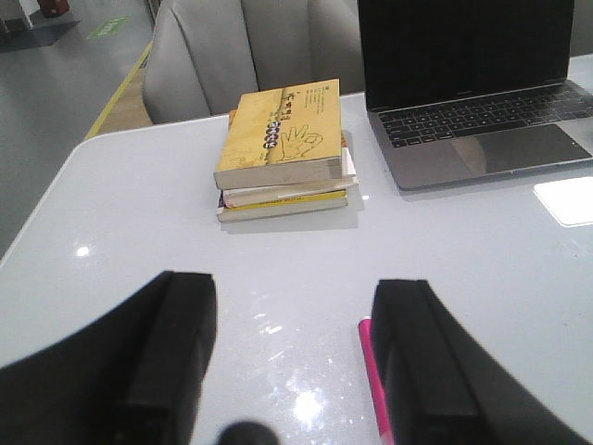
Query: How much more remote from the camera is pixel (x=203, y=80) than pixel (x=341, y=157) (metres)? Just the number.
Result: 0.466
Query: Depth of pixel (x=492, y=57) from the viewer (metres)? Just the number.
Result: 0.665
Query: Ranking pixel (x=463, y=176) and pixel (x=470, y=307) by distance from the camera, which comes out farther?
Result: pixel (x=463, y=176)
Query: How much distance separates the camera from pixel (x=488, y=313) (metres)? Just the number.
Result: 0.384
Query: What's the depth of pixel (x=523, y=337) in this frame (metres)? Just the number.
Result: 0.362
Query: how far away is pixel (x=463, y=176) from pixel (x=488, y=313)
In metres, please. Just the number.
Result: 0.190
